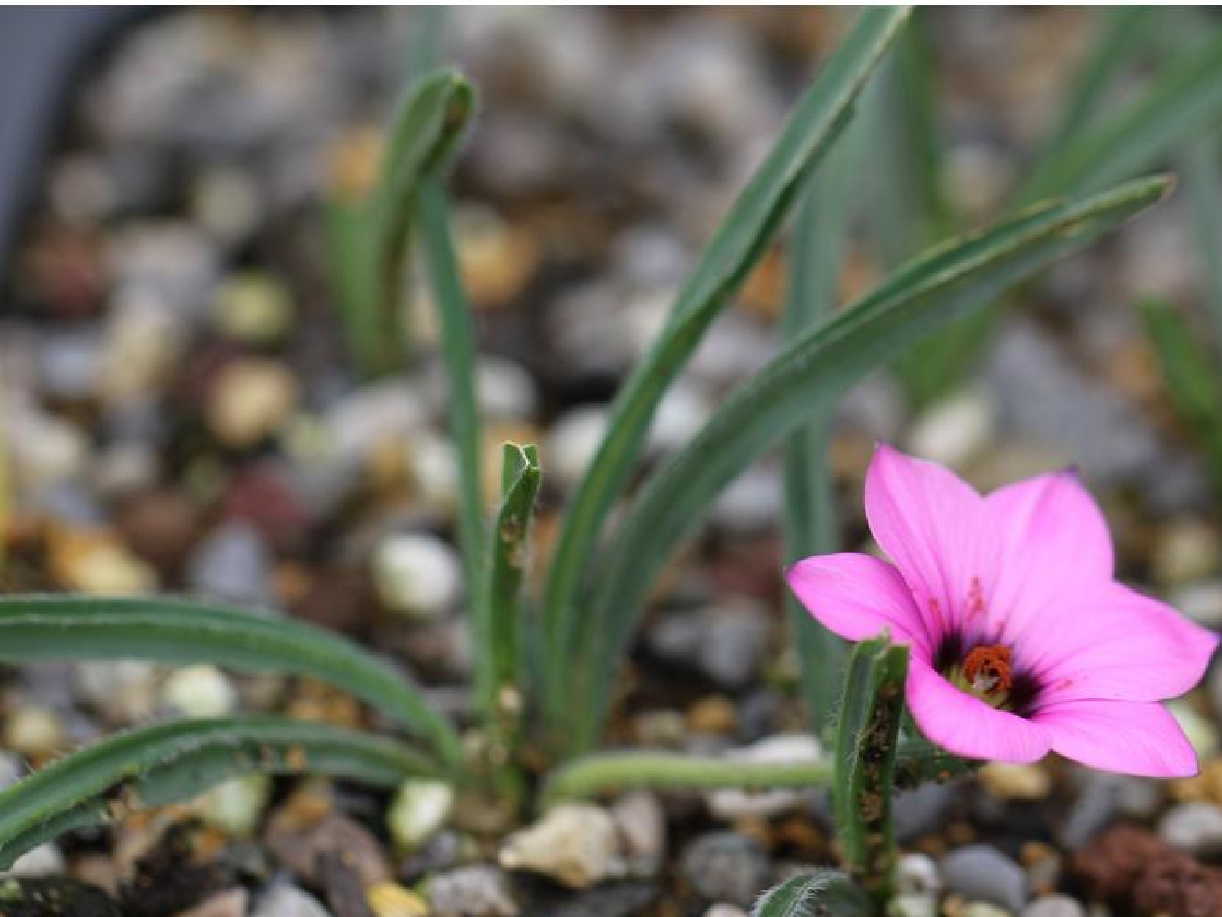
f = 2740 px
- Is the spot at column 69, row 566 at less than 10 centimetres from the camera? Yes or no?
= No.
- Depth to the narrow grass-like leaf at column 690, row 329, please. [centimetres]
= 19.8
- Depth to the pink flower at column 1011, row 621, please. [centimetres]
= 18.7
- Depth of the green leaf at column 817, row 391 from the viewer in centimetres?
= 20.0
- distance from camera to the spot at column 502, row 571 in centimetres?
= 19.4
- How far apart are the narrow grass-like leaf at column 690, row 329 and the pink flower at column 1011, row 621 in real space, point to point in centimetres?
= 3.2
